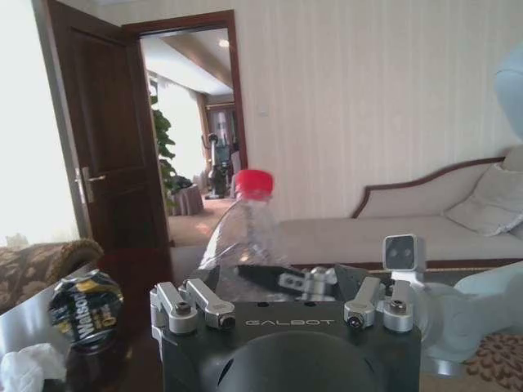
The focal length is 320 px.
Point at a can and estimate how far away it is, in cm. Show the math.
Position in the image: (86, 302)
Edges: (60, 280), (112, 331)
Apparent span = sqrt((112 - 60)^2 + (331 - 280)^2) = 73 px
True span: about 10.7 cm
Depth = focal length * true span / apparent span = 320 * 10.7 / 73 = 46.9 cm
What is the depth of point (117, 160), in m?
2.270
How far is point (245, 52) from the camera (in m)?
2.402
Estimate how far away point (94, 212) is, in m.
2.072
